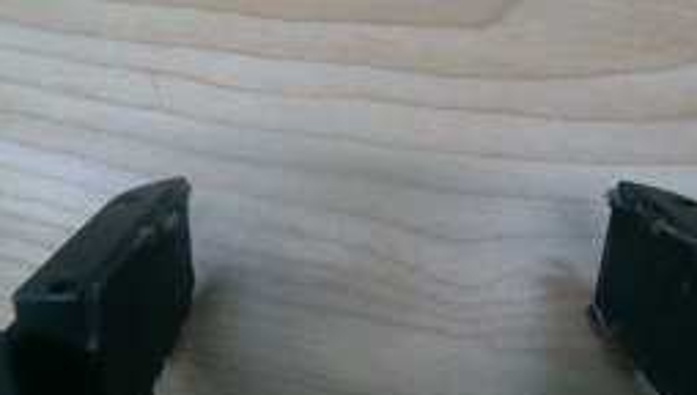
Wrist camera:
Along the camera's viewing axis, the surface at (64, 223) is 0.11 metres out.
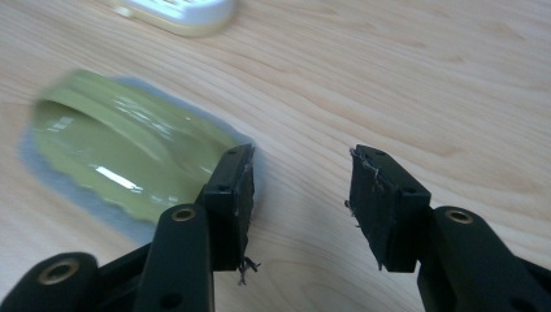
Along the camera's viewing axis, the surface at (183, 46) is 0.23 metres out.
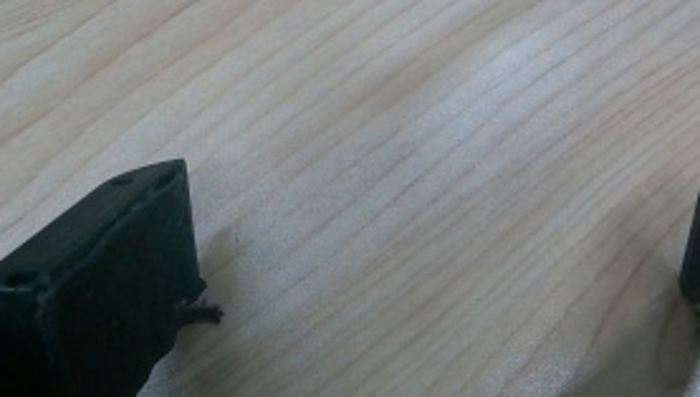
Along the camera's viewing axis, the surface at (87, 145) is 0.11 metres out.
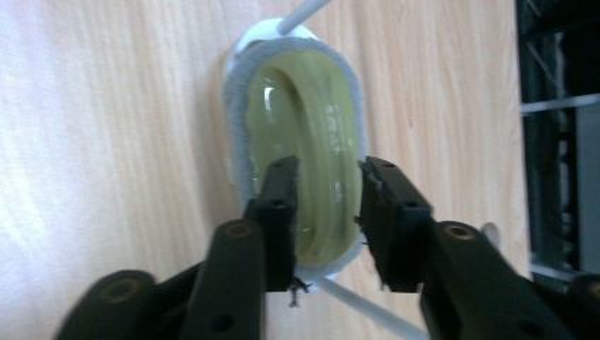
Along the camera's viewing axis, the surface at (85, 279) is 0.16 metres out.
